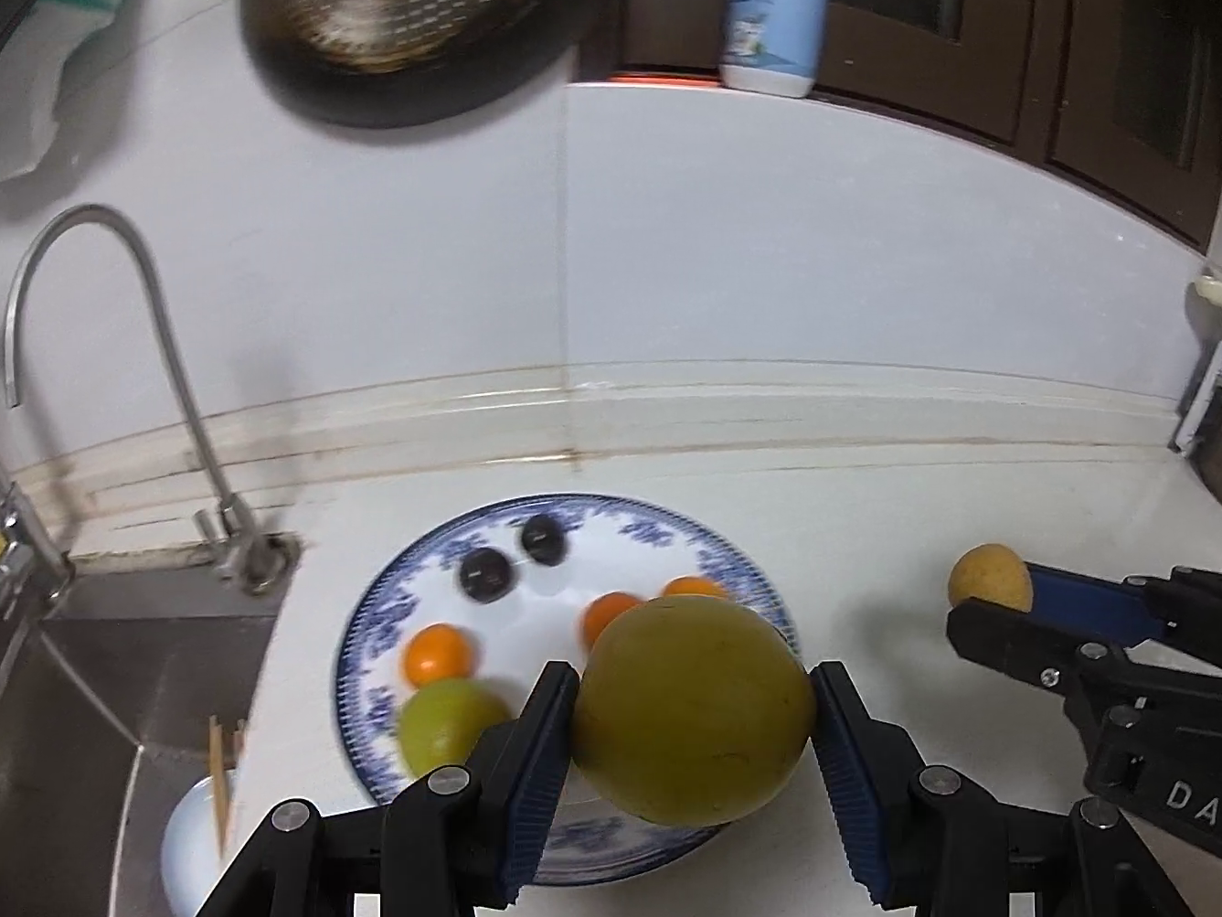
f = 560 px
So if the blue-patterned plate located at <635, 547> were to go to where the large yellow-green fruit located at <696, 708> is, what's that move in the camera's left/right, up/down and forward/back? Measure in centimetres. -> 3.2 cm to the right, 2.1 cm down, 21.3 cm back
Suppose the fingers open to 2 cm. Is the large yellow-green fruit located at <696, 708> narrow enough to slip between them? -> nope
